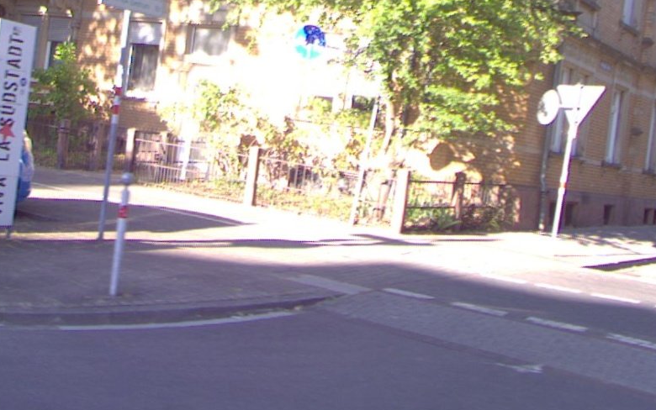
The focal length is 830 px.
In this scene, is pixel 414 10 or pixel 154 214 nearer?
pixel 154 214

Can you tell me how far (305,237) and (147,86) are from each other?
1052cm

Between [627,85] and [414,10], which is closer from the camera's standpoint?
[414,10]

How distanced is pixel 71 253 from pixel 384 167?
10.4 m

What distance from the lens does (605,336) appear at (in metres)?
7.81

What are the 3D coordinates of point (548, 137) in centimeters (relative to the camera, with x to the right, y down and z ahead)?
(472, -144, 1841)

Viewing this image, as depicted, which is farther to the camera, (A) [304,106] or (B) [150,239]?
(A) [304,106]

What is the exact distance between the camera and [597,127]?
21343mm

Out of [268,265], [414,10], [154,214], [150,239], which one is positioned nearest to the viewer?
[268,265]

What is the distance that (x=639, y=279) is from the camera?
14.6 meters

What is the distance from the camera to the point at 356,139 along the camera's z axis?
18.2m

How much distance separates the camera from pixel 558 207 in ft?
65.0

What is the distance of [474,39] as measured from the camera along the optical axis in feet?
46.1

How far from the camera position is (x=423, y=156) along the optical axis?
17.5 m

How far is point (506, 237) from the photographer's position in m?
16.9

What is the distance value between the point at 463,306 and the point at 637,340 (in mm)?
1538

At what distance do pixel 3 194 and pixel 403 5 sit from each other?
734cm

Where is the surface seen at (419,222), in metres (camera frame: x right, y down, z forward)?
(1.61, 0.28, 15.26)

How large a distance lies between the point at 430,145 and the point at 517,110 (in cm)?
194

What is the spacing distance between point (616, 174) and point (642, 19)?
4122mm

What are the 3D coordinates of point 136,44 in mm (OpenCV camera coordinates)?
(-4972, -4012, 20983)

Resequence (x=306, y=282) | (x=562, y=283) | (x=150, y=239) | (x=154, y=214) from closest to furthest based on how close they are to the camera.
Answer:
(x=306, y=282), (x=150, y=239), (x=562, y=283), (x=154, y=214)

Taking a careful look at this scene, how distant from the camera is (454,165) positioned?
1742 cm
